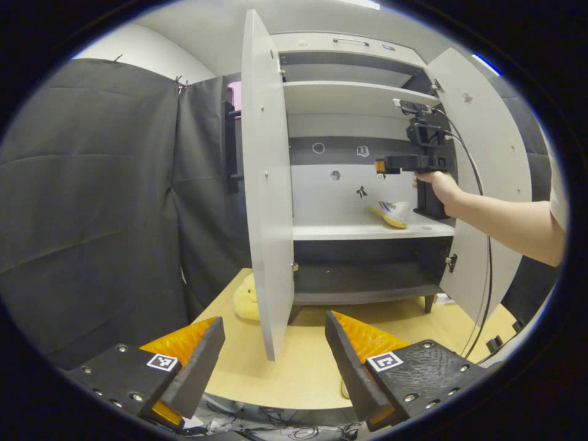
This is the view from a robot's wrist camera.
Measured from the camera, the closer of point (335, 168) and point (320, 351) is point (320, 351).
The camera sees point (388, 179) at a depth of 697 mm.
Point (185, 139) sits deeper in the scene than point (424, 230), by 514 mm.
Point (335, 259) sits 746 mm from the camera.
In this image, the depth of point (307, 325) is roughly 517 mm.
